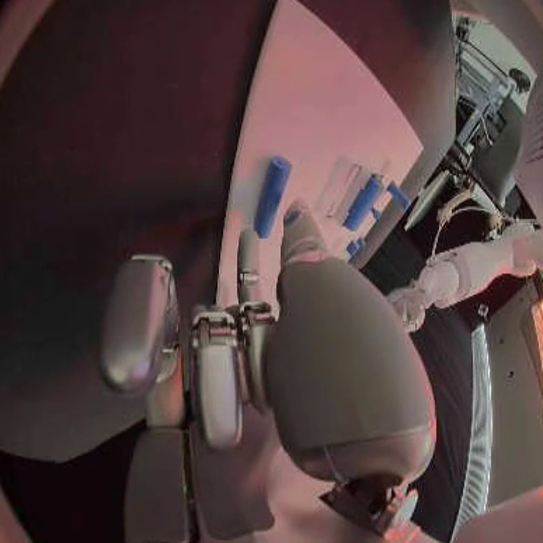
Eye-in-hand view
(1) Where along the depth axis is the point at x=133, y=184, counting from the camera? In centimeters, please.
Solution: 7.8cm
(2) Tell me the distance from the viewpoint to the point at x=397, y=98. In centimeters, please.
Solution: 14.2cm
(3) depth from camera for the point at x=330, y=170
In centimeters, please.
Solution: 16.4cm
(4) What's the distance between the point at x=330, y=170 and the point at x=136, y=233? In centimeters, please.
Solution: 16.1cm
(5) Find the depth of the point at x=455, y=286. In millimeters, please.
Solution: 320mm
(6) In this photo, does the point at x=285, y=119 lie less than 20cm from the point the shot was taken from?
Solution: yes
